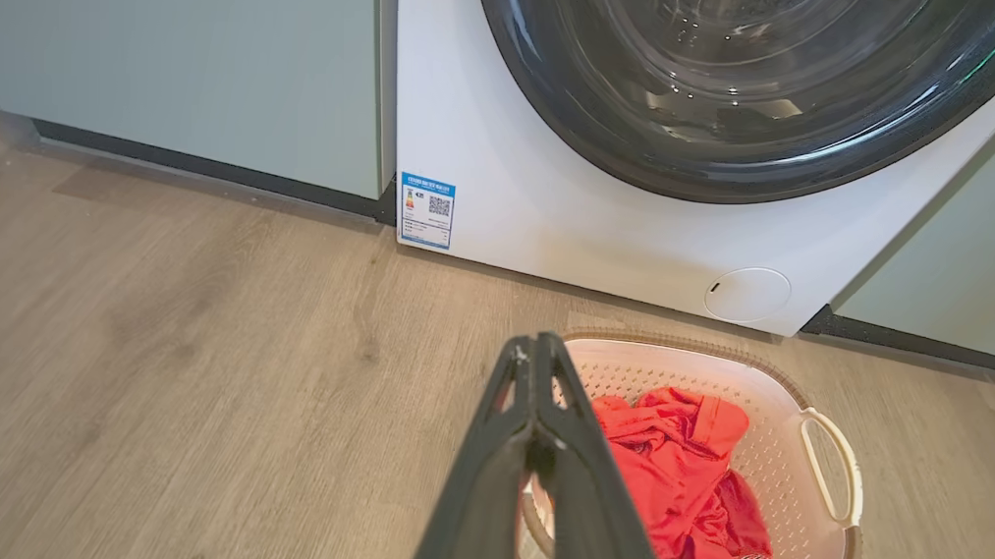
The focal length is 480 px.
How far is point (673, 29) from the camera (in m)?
0.444
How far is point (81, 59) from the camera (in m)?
0.520
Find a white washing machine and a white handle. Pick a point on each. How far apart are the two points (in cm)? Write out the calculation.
White washing machine: at (690, 113), depth ≈ 46.6 cm
White handle: at (812, 416), depth ≈ 45.7 cm
Offset in the image plane ≈ 31.5 cm
Depth offset = 46.6 − 45.7 = 0.9 cm
Total distance = √(offset in the image plane² + depth offset²) = √(31.5² + 0.9²) = 31.5 cm
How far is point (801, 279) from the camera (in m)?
0.631
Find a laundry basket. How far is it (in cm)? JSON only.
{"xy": [634, 363], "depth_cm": 50.8}
